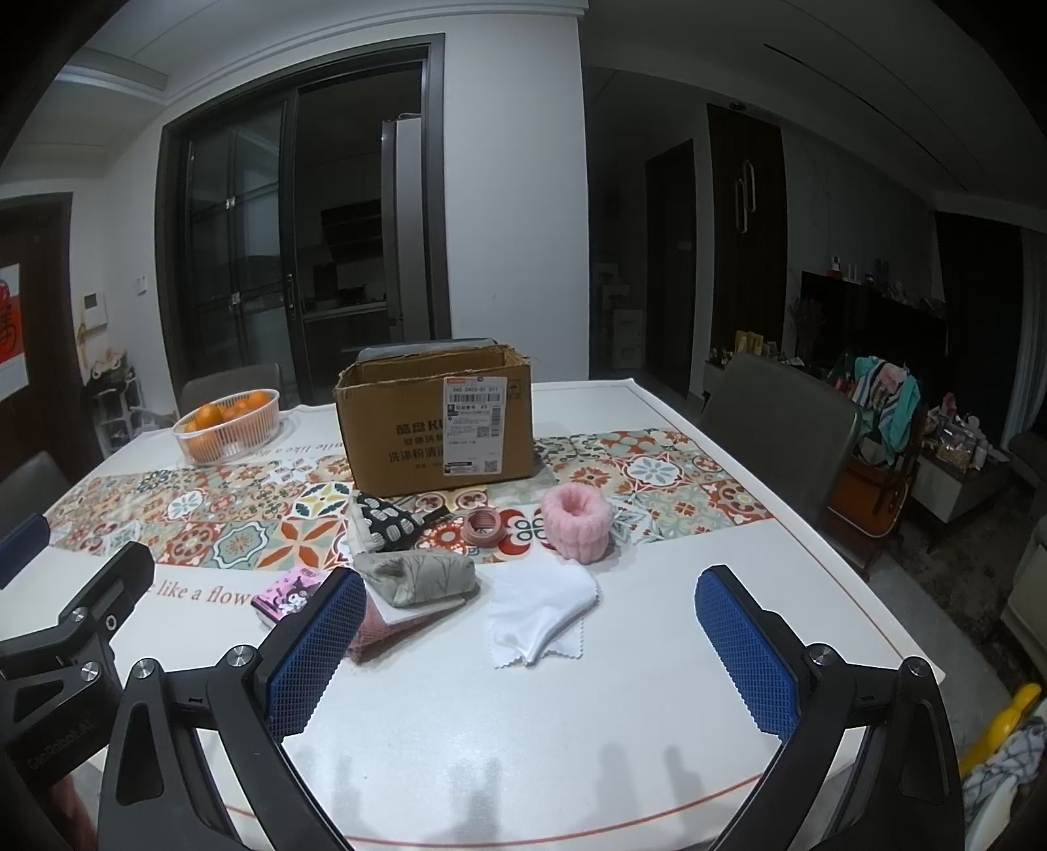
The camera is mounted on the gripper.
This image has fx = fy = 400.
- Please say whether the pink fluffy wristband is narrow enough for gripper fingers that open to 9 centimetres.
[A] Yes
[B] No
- [A] Yes
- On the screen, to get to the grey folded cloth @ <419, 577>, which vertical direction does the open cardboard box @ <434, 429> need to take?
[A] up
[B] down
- [B] down
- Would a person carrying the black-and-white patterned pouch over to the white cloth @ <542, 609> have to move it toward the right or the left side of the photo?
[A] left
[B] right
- [B] right
